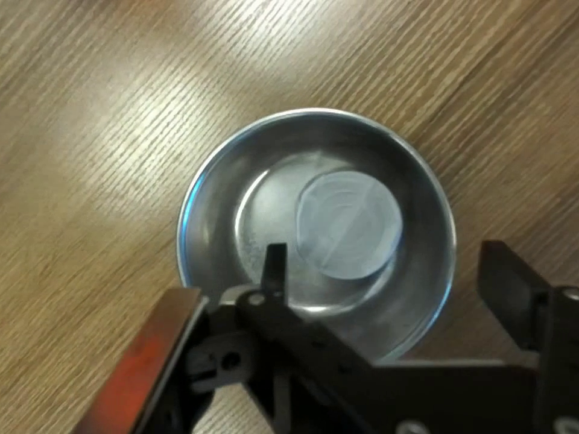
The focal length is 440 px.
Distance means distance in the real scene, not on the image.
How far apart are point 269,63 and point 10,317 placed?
20.3 centimetres

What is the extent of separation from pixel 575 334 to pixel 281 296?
72 millimetres

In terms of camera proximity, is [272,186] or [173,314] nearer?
[173,314]

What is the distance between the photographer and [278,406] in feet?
0.342

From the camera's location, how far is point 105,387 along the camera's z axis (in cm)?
8.8

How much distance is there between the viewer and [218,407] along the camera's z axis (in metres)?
0.253

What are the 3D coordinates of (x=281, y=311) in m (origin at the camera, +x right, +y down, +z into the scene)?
(-0.002, 0.024, 0.112)

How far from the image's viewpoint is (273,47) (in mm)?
225

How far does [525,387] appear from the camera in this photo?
8.8cm

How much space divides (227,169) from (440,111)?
111 mm

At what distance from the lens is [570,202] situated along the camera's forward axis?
0.722 feet

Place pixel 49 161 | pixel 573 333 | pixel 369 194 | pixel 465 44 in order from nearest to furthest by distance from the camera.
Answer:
pixel 573 333, pixel 369 194, pixel 465 44, pixel 49 161

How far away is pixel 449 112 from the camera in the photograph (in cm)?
22.1

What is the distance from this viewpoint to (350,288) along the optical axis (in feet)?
0.760

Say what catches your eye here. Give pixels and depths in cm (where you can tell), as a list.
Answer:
- grey block (348, 224)
- silver bowl (212, 240): 22.0 cm

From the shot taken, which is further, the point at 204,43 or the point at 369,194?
the point at 204,43

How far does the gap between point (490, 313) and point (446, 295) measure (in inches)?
2.49

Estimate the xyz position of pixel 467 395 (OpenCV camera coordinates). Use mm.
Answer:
(36, 36, 87)
